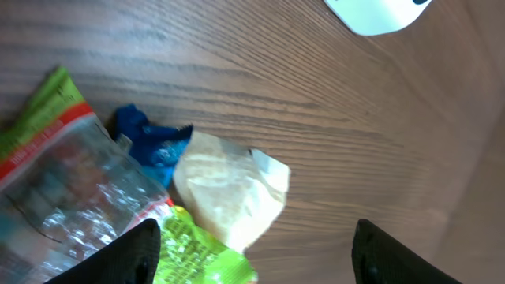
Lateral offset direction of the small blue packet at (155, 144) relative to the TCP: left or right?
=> To center on the small blue packet at (155, 144), the arm must translate left.
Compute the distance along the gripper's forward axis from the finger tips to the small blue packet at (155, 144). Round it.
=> The small blue packet at (155, 144) lies ahead of the gripper tips, along the gripper axis, by 8 centimetres.
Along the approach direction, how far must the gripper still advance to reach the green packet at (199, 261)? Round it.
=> Moving straight along its axis, the tool tip reaches the level of the green packet at (199, 261) after 5 centimetres.
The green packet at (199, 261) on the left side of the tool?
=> Yes
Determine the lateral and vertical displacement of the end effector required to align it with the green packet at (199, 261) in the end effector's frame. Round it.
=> Aligning the claw with the green packet at (199, 261) in the tool frame takes 4 centimetres left and 7 centimetres down.
